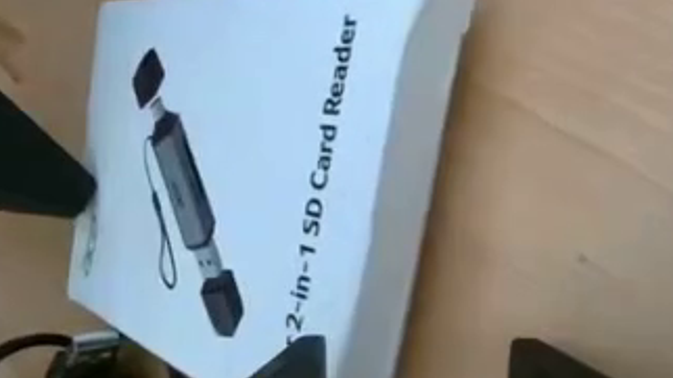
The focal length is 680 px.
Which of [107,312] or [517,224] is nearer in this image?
[517,224]

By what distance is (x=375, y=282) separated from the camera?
105 mm

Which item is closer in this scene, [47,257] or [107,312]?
[107,312]

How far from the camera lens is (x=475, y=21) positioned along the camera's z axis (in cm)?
11.7

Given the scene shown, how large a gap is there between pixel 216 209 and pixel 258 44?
0.032 m

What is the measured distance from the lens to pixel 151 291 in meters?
0.149

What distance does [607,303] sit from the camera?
95 mm

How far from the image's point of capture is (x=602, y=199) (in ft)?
0.321

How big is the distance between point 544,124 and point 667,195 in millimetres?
22

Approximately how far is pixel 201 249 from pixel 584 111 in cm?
7.6

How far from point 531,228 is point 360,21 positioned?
42 mm

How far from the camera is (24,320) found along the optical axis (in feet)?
0.769

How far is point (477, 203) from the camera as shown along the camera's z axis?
0.112 m

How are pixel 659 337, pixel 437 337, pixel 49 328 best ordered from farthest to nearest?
pixel 49 328 → pixel 437 337 → pixel 659 337

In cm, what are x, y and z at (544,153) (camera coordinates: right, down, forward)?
(3.2, -0.5, 10.5)

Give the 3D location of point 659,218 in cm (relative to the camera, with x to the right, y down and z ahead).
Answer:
(4.4, 0.4, 9.2)

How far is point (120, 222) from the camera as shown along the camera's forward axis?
164 millimetres

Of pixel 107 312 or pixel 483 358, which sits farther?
pixel 107 312

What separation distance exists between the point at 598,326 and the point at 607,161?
0.078 ft

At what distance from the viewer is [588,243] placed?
0.323 feet

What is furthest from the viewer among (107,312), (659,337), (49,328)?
(49,328)

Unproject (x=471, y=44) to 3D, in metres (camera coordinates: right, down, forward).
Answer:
(0.023, -0.024, 0.117)

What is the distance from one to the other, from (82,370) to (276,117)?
0.102m
